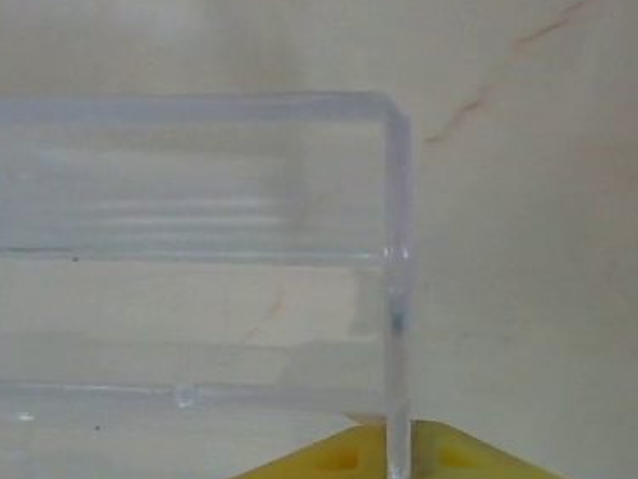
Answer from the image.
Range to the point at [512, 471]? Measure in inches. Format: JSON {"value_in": 2.9}
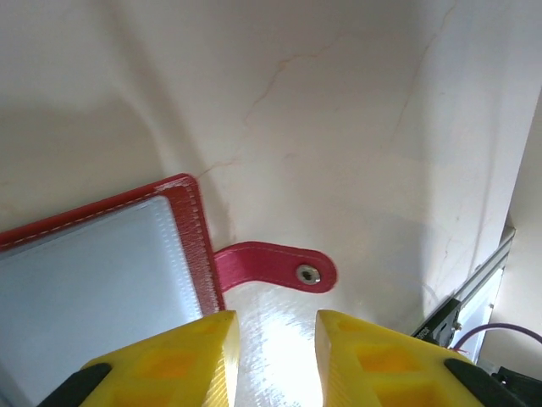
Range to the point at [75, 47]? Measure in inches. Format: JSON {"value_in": 3.5}
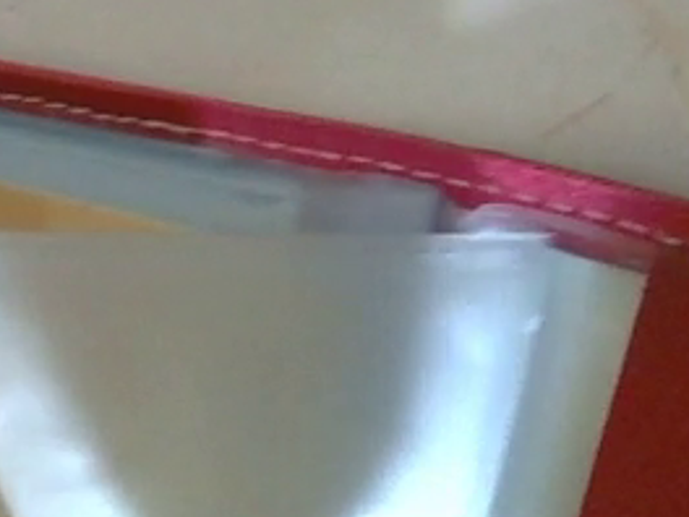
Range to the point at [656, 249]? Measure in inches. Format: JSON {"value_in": 3.3}
